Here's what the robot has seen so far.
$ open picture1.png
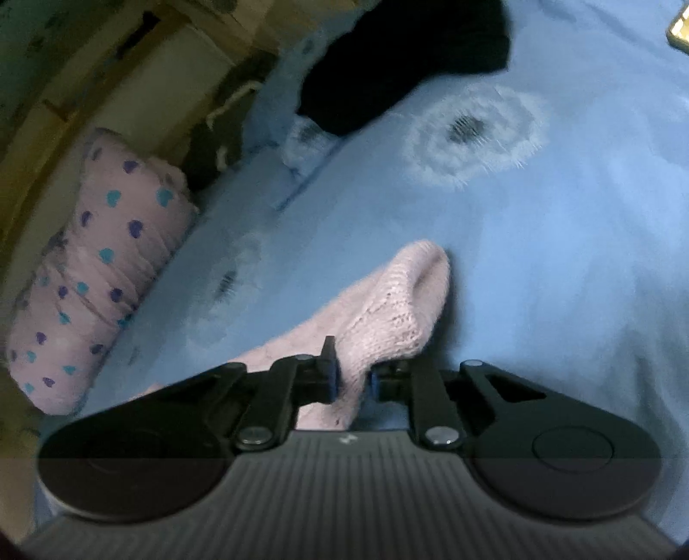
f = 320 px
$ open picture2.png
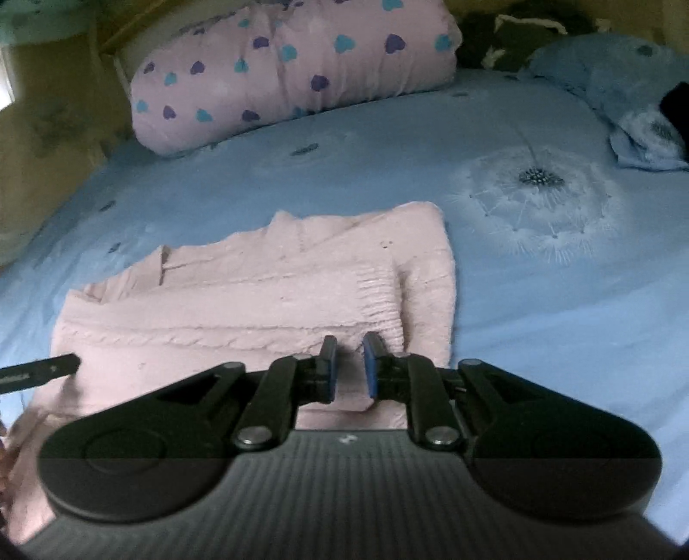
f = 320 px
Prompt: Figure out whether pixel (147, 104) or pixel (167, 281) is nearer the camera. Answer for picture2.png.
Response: Pixel (167, 281).

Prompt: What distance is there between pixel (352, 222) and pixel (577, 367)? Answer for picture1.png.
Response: Close to 19.6cm.

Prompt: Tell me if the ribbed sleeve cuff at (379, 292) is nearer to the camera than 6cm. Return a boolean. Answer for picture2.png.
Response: false

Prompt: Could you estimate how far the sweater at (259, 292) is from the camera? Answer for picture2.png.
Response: The depth is 18.0cm.

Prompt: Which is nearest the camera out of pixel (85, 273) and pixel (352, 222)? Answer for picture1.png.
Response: Pixel (352, 222) is nearer the lens.

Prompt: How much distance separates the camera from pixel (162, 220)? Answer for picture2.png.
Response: Estimated at 44.7cm.

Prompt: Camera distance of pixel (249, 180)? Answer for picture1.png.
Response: It's about 61.7cm away.

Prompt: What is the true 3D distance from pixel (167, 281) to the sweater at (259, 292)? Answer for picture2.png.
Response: That's roughly 17.9cm.

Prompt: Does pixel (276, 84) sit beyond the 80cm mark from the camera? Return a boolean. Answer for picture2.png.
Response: false

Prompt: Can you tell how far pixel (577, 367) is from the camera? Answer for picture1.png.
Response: Roughly 10.0cm from the viewpoint.

